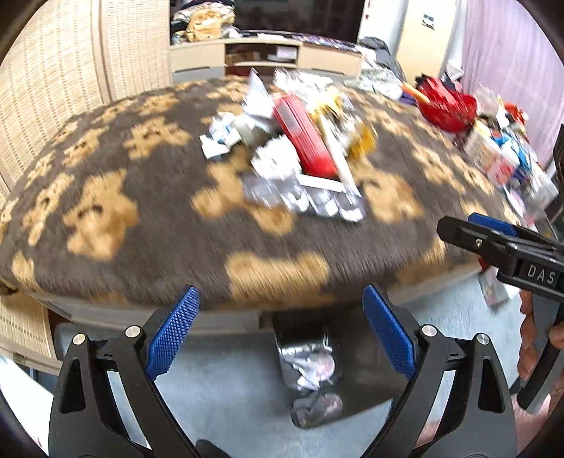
Input: I'm trying to tell which is farther from the camera, point <343, 352> or point <258, 220>.
Output: Measured from the camera, the farther of point <343, 352> and point <258, 220> is point <343, 352>.
Input: What's the distance to the stiffer red packet at <303, 141> from the camera position? Roughly is fine.
Output: From the lens, the stiffer red packet at <303, 141> is about 20 centimetres away.
Input: whats closer to the camera point <104, 195> or point <323, 90>
Output: For point <104, 195> versus point <323, 90>, closer to the camera is point <104, 195>.
